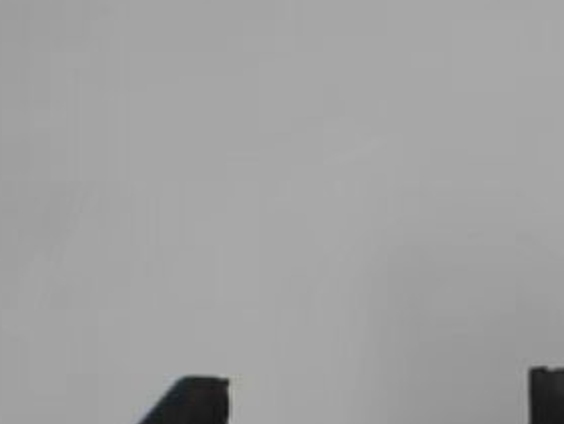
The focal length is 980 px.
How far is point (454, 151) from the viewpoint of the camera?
459mm

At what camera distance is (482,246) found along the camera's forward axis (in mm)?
423

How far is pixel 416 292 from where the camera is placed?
1.352ft

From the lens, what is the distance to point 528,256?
0.418m

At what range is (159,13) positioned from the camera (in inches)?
21.19

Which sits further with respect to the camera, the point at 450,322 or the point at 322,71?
the point at 322,71

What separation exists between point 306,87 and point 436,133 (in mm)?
72

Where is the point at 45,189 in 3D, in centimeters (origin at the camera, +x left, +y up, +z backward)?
(10.7, 1.0, -46.7)

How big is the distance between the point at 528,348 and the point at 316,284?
0.308 feet

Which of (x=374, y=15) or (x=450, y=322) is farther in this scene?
(x=374, y=15)

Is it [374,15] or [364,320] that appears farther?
[374,15]

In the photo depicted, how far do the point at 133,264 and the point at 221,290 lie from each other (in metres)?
0.042

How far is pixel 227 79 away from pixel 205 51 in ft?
0.080

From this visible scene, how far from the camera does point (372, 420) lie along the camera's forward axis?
0.378 metres

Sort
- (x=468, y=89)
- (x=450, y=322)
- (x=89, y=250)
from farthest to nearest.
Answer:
(x=468, y=89)
(x=89, y=250)
(x=450, y=322)

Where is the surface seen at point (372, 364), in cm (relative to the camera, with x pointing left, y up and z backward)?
(-3.6, -6.1, -39.3)

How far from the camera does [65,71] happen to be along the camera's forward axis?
515 millimetres

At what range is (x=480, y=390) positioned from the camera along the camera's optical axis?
381mm

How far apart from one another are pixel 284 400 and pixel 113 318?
0.083m

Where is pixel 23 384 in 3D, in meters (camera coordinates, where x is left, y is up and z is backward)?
(0.102, -0.069, -0.404)

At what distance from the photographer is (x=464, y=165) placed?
453 millimetres

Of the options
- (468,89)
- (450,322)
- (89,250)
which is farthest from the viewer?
(468,89)

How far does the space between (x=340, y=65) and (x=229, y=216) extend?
4.22 inches
